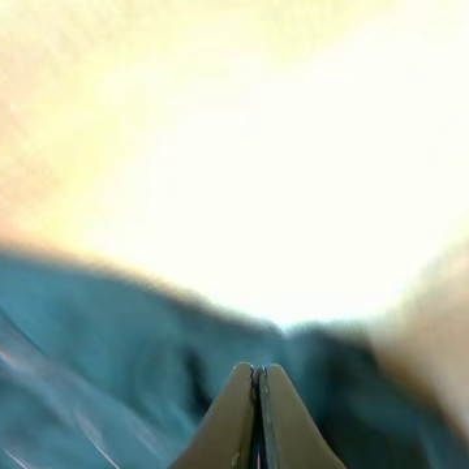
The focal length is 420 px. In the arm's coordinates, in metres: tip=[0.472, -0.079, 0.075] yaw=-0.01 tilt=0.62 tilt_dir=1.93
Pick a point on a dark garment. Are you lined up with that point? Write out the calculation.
Dark garment: at (28, 362)
Where the gripper would land if lowered straight down: (306, 345)
Error right in the image ≈ -0.142 m
Error up in the image ≈ -0.014 m
Image right, in the arm's axes = (cos(yaw), sin(yaw)) = (cos(-0.01), sin(-0.01)) = (1.000, -0.010)
Image up, in the arm's axes = (-sin(yaw), cos(yaw)) = (0.010, 1.000)
Move = error right × image right + error up × image up = -0.142 × (1.000, -0.010) + (-0.014) × (0.010, 1.000) = (-0.142, -0.013) m
Goal = tip + move = (0.472, -0.079) + (-0.142, -0.013) = (0.330, -0.092) m
Length of the move = √((-0.142)² + (-0.013)²) = 0.143 m
Lined up (within 0.02 m)? 0.143 ≥ 0.02, so no
